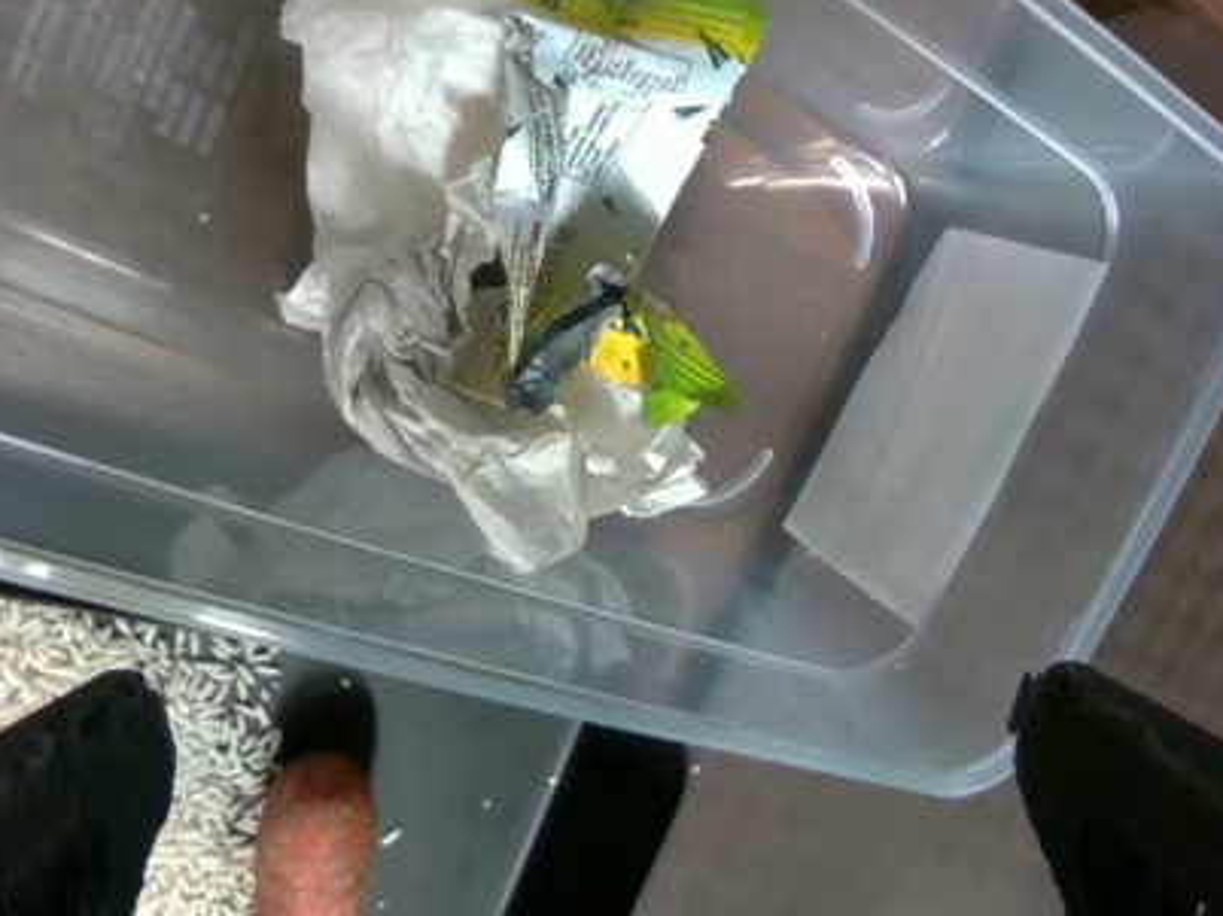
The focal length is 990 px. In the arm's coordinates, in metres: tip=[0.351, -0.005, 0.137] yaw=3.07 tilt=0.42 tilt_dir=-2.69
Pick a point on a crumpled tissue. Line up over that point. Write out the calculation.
Crumpled tissue: at (390, 111)
Going straight down, the gripper lands at: (395, 432)
Gap right in the image ~ 0.004 m
Gap up in the image ~ 0.057 m
Image right, in the arm's axes = (cos(yaw), sin(yaw)) = (cos(3.07), sin(3.07)) = (-0.997, 0.072)
Image up, in the arm's axes = (-sin(yaw), cos(yaw)) = (-0.072, -0.997)
Move = gap right * image right + gap up * image up = 0.004 * (-0.997, 0.072) + 0.057 * (-0.072, -0.997) = (-0.008, -0.057) m
New position = tip + move = (0.351, -0.005) + (-0.008, -0.057) = (0.343, -0.062) m
Distance to move = sqrt((-0.008)**2 + (-0.057)**2) = 0.058 m
Lined up before moving (within 0.02 m)? 0.058 >= 0.02, so no
